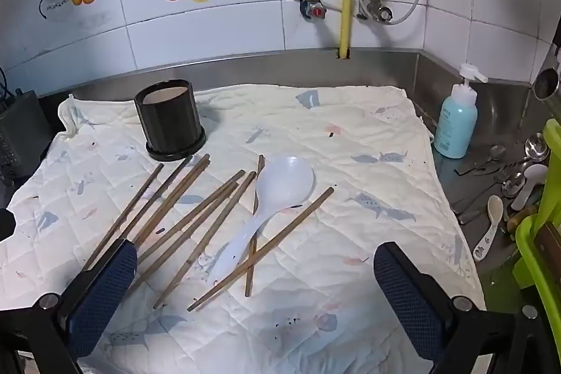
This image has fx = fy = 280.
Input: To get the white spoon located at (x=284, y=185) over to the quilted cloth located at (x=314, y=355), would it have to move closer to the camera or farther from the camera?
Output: Closer
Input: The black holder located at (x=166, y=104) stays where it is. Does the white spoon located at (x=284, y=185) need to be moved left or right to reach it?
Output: Left
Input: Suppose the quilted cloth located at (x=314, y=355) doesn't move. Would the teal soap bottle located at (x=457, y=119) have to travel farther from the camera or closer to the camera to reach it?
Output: Closer
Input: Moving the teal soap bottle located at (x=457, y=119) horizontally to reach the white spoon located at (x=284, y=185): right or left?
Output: Left
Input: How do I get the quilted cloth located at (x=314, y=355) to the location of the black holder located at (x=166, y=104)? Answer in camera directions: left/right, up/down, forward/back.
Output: Left 19 centimeters, then up 26 centimeters, then forward 22 centimeters
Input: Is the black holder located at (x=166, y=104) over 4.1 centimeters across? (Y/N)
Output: Y
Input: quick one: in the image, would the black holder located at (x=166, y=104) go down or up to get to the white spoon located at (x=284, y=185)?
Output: Down
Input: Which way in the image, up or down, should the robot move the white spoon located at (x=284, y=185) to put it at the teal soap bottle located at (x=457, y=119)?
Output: Up
